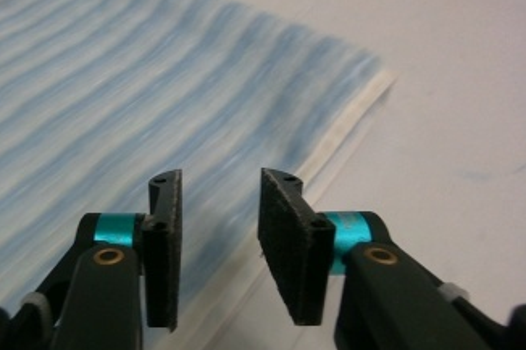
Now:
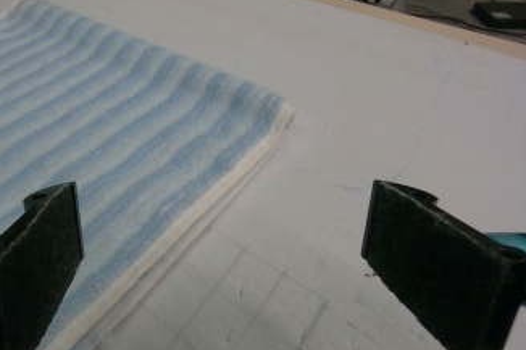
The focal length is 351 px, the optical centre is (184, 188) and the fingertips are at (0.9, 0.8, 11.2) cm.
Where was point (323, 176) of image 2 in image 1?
[437, 160]
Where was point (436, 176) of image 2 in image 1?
out of view
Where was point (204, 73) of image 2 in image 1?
[274, 23]
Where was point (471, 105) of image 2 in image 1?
out of view
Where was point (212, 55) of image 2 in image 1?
[277, 0]
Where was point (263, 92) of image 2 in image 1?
[353, 48]
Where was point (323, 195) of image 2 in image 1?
[440, 186]
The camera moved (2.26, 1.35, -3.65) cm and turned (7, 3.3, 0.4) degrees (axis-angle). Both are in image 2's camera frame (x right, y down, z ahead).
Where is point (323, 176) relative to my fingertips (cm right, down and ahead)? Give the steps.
Match in image 1: (437, 160)
Lens distortion: small
With the camera's turn undone = (437, 160) rotated by (-7, -3.3, -0.4) degrees = (407, 202)
Parallax in x = 407 - 323 = 84 px
Pixels from centre = 407 - 184 = 223 px
Depth = (focal length * move right - pixels from centre * move ahead) / parallax = (351 * 2.26 - 223 * (-3.65)) / 84 = (793.26 - (-813.95)) / 84 = 1607.21 / 84 = 19.1 cm
Right of the camera = (x - centre x) * depth / focal length = (323 - 184) * 19.1 / 351 = 7.6 cm
Down from the camera = (y - centre y) * depth / focal length = (176 - 188) * 19.1 / 351 = -0.7 cm
Offset = (right, down, depth) - fingertips = (7.6, -0.7, 19.1) - (0.9, 0.8, 11.2) = (6.7, -1.5, 7.9) cm
Between the fingers? no
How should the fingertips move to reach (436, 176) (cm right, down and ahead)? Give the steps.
Match in image 1: out of view, so can't triangulate
Depth by eye ≈ 18.5 cm
Right of the camera = (x - centre x) * depth / focal length = (436 - 184) * 18.5 / 351 = 13.3 cm
Down from the camera = (y - centre y) * depth / focal length = (176 - 188) * 18.5 / 351 = -0.6 cm
Offset = (right, down, depth) - fingertips = (13.3, -0.6, 18.5) - (0.9, 0.8, 11.2) = (12.4, -1.4, 7.3) cm
Between the fingers? no
